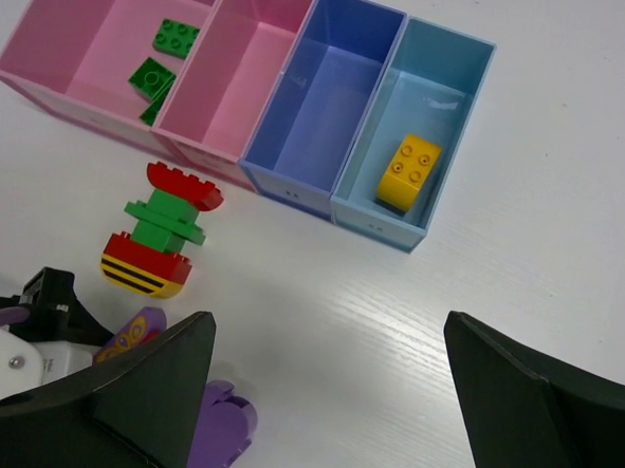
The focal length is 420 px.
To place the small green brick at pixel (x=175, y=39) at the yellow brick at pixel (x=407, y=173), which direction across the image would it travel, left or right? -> right
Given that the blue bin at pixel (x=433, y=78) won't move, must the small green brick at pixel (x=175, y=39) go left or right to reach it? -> right
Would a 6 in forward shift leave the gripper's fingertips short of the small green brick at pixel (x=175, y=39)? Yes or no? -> yes
